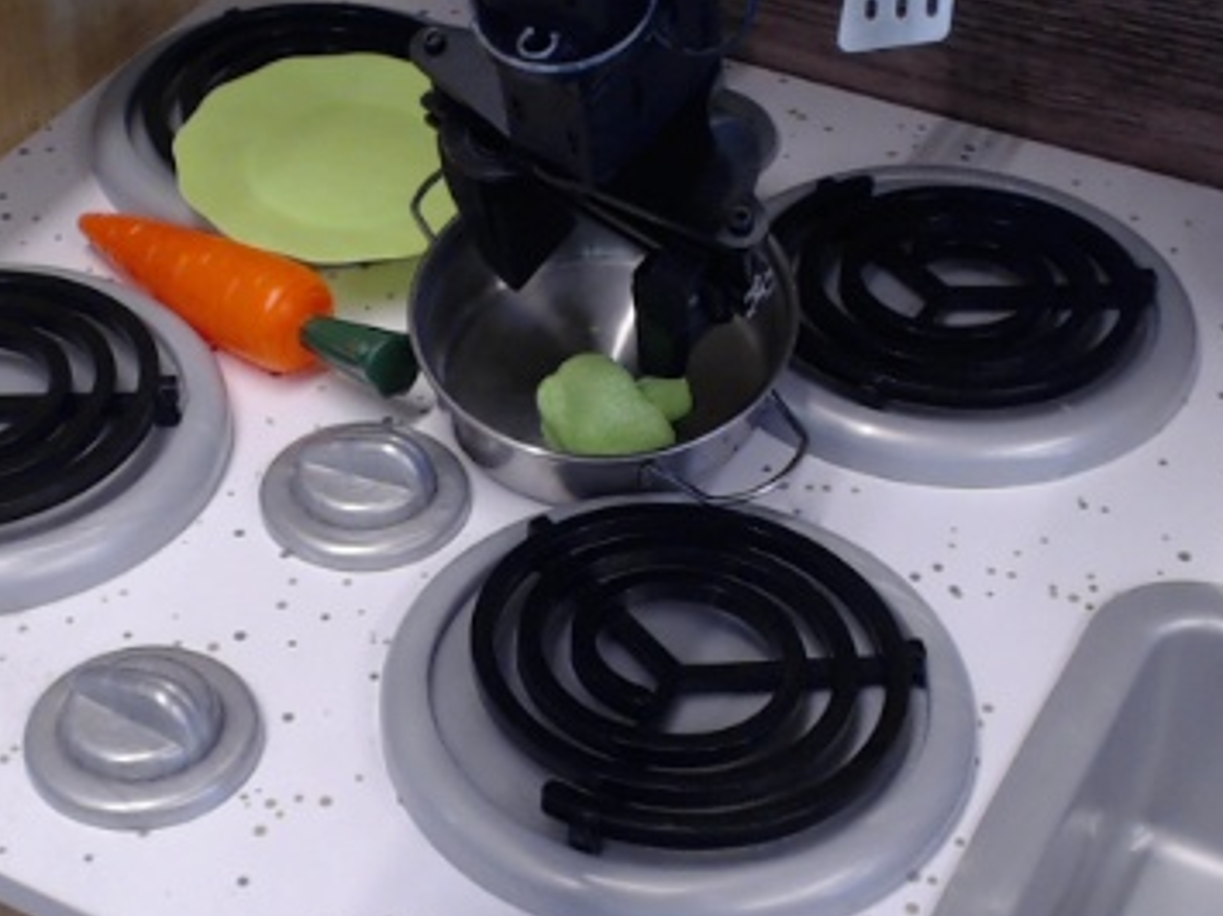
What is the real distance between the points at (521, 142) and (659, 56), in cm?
4.0
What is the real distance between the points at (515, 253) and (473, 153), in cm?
4.4
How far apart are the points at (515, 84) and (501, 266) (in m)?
0.083
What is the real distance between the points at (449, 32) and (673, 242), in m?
0.077
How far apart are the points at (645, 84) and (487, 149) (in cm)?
5.6
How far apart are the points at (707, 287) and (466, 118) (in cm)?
7.4
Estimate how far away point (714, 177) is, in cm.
47.5
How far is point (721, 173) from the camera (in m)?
0.475
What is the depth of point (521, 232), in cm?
54.4
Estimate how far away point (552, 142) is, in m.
0.476
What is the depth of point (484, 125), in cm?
50.8
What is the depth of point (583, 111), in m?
0.456
